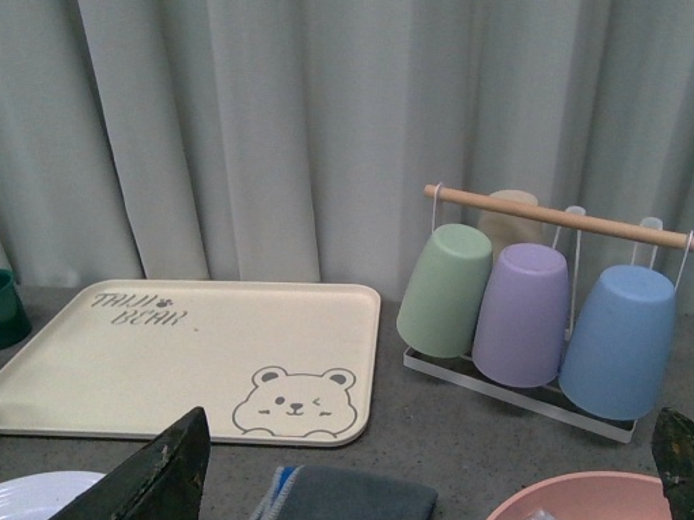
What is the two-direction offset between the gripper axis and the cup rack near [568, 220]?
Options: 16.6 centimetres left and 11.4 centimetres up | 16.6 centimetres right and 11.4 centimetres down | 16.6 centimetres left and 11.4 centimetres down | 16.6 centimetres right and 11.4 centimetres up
16.6 centimetres right and 11.4 centimetres down
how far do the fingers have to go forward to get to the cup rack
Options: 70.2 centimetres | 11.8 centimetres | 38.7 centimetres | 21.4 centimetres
38.7 centimetres
